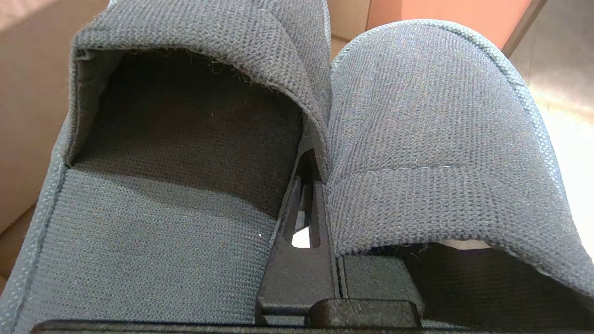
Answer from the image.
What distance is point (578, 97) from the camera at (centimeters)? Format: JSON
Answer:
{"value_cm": 94.7}
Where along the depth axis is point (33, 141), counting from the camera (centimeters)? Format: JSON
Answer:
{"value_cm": 72.5}
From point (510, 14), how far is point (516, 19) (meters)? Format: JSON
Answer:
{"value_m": 0.023}
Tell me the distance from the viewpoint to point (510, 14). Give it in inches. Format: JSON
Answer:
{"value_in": 32.8}
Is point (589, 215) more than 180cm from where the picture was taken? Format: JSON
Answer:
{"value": false}
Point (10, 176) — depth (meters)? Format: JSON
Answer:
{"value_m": 0.709}
